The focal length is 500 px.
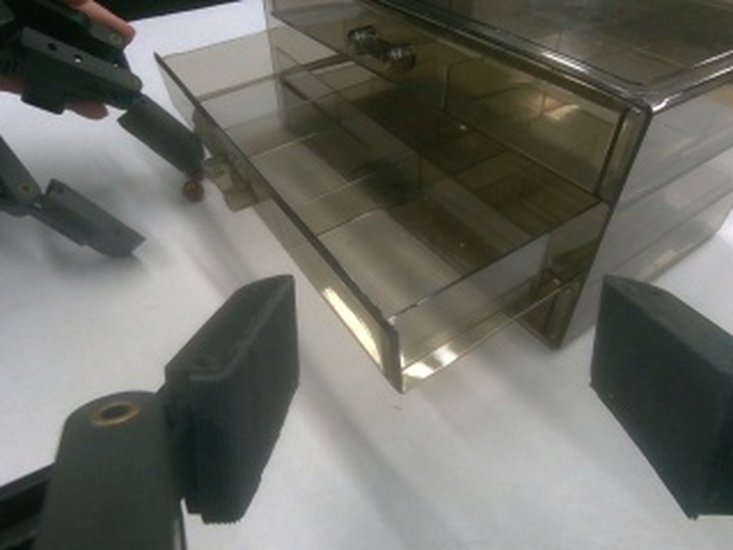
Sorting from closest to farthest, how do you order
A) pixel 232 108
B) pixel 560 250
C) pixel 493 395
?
pixel 560 250, pixel 493 395, pixel 232 108

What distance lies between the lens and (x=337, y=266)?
0.147 m

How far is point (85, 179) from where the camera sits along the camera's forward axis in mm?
293

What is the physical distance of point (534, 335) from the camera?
8.00 inches

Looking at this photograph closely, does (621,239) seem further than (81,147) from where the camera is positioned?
No

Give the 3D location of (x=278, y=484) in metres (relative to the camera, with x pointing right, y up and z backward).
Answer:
(-0.028, -0.068, -0.164)

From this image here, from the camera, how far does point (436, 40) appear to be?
18.3 centimetres

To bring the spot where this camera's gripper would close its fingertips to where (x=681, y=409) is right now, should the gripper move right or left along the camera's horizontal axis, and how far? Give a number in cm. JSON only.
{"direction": "right", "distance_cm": 3.0}

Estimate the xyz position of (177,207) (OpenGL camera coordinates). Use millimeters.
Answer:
(-100, 36, -273)

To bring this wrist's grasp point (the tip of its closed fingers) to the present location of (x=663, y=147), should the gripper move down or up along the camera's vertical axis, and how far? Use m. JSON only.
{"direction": "up", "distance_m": 0.045}

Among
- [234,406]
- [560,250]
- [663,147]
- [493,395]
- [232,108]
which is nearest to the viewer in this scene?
[234,406]

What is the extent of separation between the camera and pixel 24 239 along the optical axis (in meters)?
0.257

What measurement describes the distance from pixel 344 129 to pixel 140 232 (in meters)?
0.117

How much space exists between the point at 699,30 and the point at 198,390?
201 mm

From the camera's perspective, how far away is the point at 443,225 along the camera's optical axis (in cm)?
22.8

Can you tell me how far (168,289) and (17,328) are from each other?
0.195 feet

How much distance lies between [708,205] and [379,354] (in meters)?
0.167

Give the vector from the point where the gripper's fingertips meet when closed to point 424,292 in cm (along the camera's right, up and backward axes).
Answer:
(1.0, -0.1, -11.2)

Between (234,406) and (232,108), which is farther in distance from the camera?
(232,108)

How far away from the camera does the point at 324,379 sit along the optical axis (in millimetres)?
192

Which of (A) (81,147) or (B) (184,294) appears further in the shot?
(A) (81,147)

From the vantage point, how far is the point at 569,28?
0.549 ft

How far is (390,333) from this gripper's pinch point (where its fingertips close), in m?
0.022

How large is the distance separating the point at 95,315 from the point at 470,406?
0.529 feet

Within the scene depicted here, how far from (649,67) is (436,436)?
0.451 ft

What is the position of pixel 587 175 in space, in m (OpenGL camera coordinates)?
(0.069, 0.031, -0.151)

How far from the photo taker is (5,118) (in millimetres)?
346
